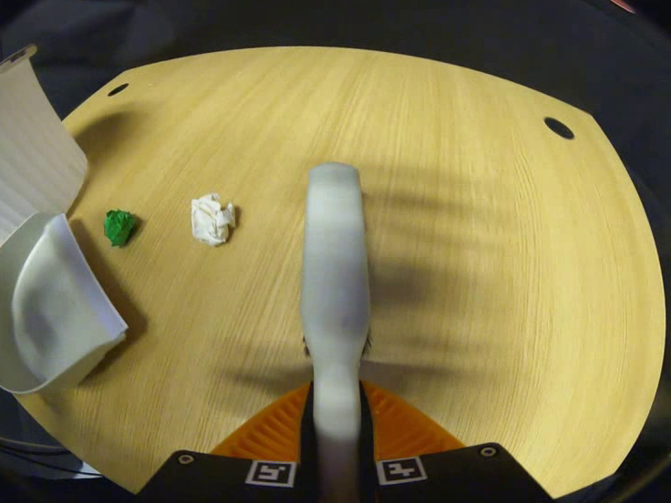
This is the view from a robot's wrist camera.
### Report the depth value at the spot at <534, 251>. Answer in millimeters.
About 209 millimeters.

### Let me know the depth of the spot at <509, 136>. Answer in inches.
About 10.7 inches.

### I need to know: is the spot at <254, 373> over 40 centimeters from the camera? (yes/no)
No.

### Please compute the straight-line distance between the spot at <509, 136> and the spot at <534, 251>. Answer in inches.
About 6.6 inches.

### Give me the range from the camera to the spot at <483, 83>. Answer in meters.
About 0.327 meters.

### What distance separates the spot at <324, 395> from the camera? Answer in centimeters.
About 11.2 centimeters.

